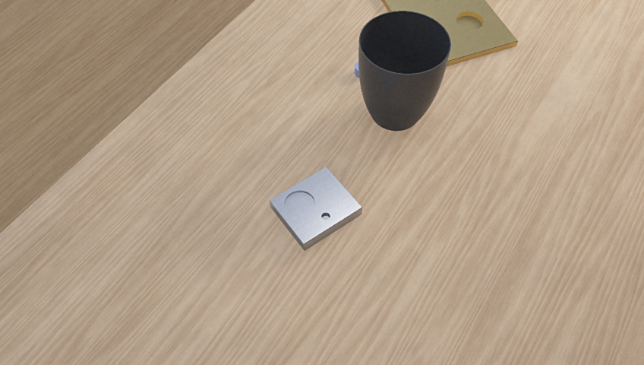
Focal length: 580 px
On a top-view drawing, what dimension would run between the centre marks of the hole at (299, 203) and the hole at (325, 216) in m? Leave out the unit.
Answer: 0.03
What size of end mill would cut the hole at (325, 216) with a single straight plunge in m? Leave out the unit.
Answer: 0.01
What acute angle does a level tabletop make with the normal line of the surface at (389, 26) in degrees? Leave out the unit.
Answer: 1
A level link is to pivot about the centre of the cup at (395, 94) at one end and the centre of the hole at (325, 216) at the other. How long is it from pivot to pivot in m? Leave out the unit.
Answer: 0.17
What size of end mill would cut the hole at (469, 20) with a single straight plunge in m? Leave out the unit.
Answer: 0.03
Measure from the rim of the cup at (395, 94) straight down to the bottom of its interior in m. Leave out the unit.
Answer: 0.10
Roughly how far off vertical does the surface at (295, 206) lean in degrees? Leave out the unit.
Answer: 90
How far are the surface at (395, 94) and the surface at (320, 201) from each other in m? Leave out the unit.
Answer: 0.13
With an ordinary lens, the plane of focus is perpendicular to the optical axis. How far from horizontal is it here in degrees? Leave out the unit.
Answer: 34
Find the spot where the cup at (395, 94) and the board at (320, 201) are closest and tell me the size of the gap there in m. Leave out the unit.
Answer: 0.08
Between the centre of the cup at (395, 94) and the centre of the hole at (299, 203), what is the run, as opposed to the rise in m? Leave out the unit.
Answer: 0.17
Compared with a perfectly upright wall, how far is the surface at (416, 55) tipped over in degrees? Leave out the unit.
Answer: 7
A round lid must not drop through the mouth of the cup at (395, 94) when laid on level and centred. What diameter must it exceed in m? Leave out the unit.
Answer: 0.09
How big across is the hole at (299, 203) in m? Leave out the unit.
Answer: 0.03
